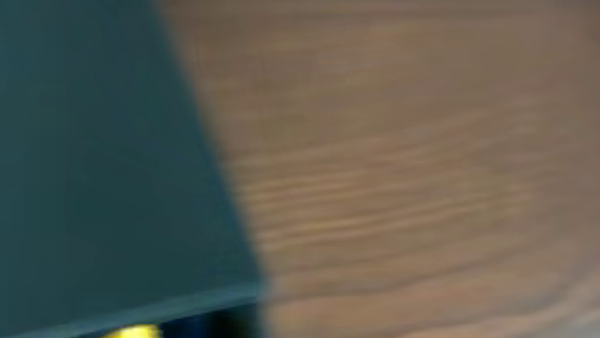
Judging by eye, the spot at (187, 33) is 32 centimeters from the camera.
Measured from the camera, the closer of the spot at (123, 43) and the spot at (569, 226) is the spot at (123, 43).
In the comparison between the spot at (216, 119) and the spot at (210, 175), the closer to the camera is the spot at (210, 175).
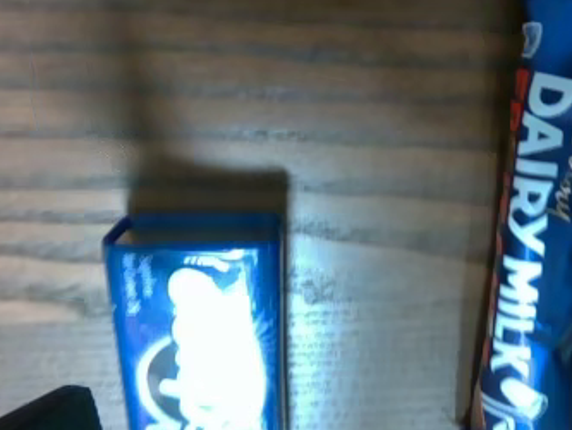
Judging by eye, the spot at (354, 117) is 14 centimeters from the camera.
Measured from the camera, the closer of the spot at (73, 303) and the spot at (512, 269) is the spot at (512, 269).
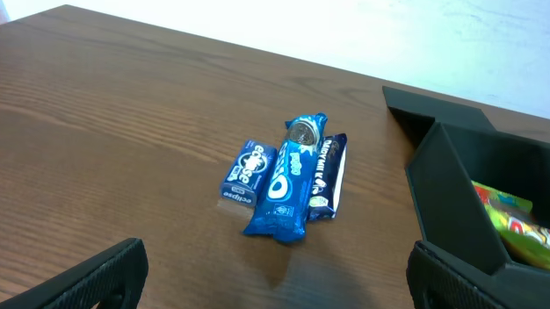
Judging by eye, the spot at (12, 25) is 50 centimeters from the camera.
Measured from the camera, the closer of the spot at (225, 79) and the spot at (190, 168) is the spot at (190, 168).
